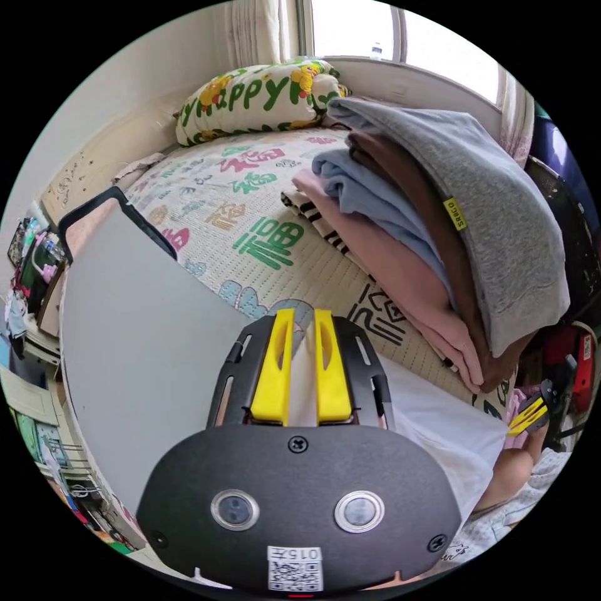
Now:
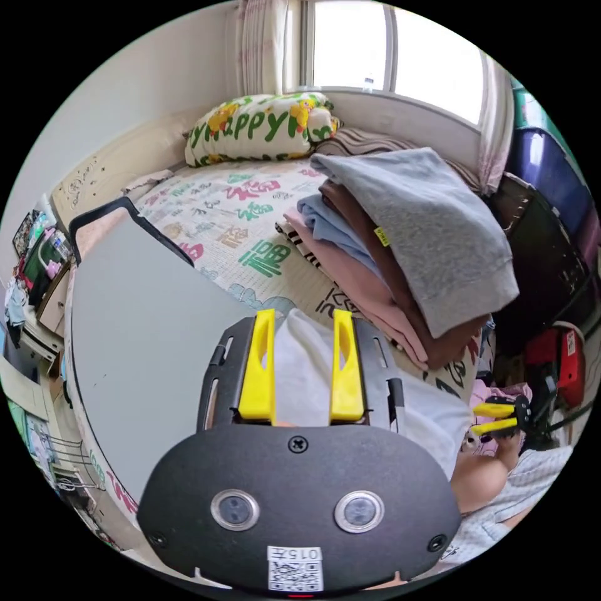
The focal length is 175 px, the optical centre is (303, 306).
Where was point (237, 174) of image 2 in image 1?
[233, 147]
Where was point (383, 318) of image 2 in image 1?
[439, 331]
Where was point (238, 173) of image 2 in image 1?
[234, 145]
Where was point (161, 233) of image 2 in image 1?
[146, 220]
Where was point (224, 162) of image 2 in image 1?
[219, 137]
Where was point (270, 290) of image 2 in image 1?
[278, 288]
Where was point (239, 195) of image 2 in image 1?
[235, 167]
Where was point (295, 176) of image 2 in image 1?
[301, 144]
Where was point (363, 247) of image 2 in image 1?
[419, 228]
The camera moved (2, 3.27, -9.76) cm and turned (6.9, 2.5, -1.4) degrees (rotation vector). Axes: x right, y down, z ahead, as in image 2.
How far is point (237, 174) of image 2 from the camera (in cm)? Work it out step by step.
Match in image 1: (233, 147)
Lens distortion: too large to triangulate
Depth by eye ≈ 70.9 cm
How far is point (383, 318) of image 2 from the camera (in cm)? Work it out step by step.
Match in image 1: (439, 331)
Lens distortion: too large to triangulate
Depth by eye ≈ 25.3 cm
